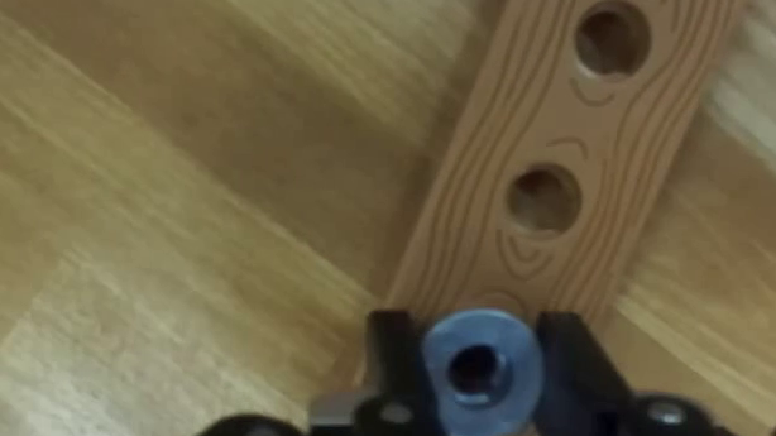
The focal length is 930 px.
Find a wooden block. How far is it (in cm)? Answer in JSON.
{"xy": [578, 121], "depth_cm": 17.1}
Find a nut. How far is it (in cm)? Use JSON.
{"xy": [503, 417], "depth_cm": 17.1}
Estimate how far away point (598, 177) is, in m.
0.17
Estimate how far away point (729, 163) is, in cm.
17.8
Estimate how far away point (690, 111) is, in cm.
17.2
